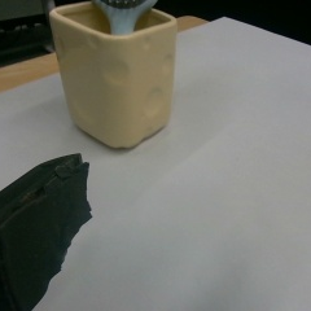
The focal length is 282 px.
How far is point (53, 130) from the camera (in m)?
0.28
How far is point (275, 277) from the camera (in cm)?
19.9
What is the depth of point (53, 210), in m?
0.07
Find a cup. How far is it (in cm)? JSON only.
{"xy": [116, 73], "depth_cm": 21.3}
